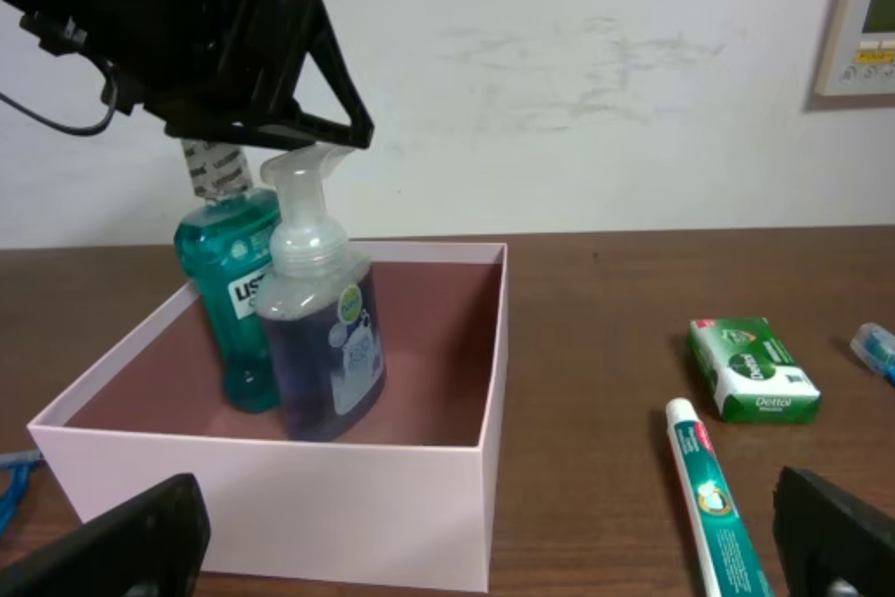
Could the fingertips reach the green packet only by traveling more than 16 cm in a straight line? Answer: Yes.
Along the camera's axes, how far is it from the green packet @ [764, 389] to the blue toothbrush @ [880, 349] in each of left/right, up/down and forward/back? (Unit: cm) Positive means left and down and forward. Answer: -10.8, -1.9, 5.0
